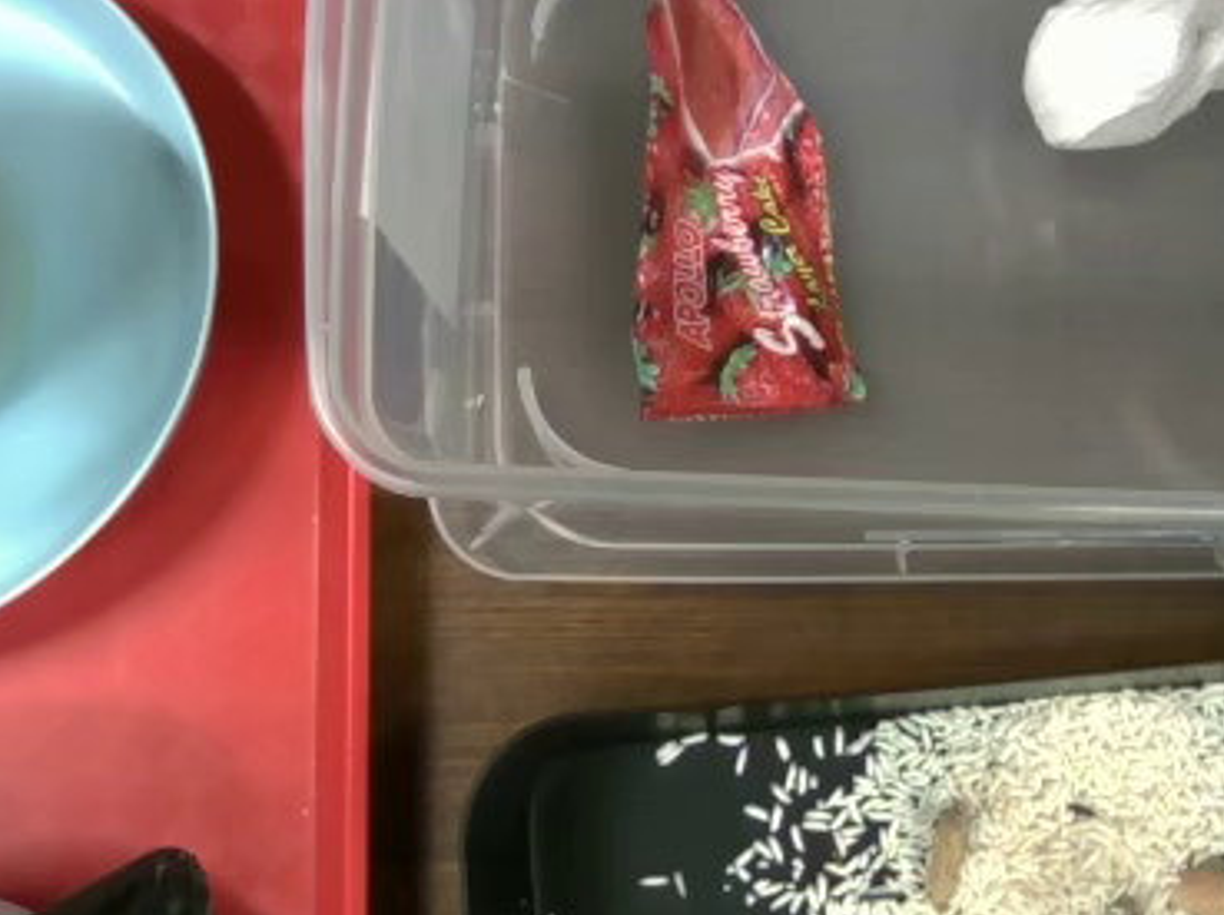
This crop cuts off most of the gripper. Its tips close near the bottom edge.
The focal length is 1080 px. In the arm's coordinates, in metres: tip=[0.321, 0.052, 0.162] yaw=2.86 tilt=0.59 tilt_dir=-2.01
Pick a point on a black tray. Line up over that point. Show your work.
Black tray: at (505, 847)
Going straight down, the gripper lands at: (658, 758)
Offset right in the image ≈ -0.037 m
Offset up in the image ≈ -0.020 m
Image right, in the arm's axes = (cos(yaw), sin(yaw)) = (cos(2.86), sin(2.86)) = (-0.961, 0.278)
Image up, in the arm's axes = (-sin(yaw), cos(yaw)) = (-0.278, -0.961)
Move = offset right · image right + offset up · image up = -0.037 · (-0.961, 0.278) + (-0.020) · (-0.278, -0.961) = (0.041, 0.009) m
Target = tip + move = (0.321, 0.052) + (0.041, 0.009) = (0.362, 0.061) m
Length of the move = √(0.041² + 0.009²) = 0.042 m
Lined up before moving (within 0.02 m)? 0.042 ≥ 0.02, so no
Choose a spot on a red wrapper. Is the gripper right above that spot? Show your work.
Red wrapper: at (744, 223)
Going straight down, the gripper lands at: (658, 758)
Offset right in the image ≈ 0.018 m
Offset up in the image ≈ 0.131 m
Image right, in the arm's axes = (cos(yaw), sin(yaw)) = (cos(2.86), sin(2.86)) = (-0.961, 0.278)
Image up, in the arm's axes = (-sin(yaw), cos(yaw)) = (-0.278, -0.961)
Move = offset right · image right + offset up · image up = 0.018 · (-0.961, 0.278) + 0.131 · (-0.278, -0.961) = (-0.054, -0.121) m
Target = tip + move = (0.321, 0.052) + (-0.054, -0.121) = (0.267, -0.069) m
Length of the move = √((-0.054)² + (-0.121)²) = 0.133 m
Lined up (within 0.02 m)? 0.133 ≥ 0.02, so no
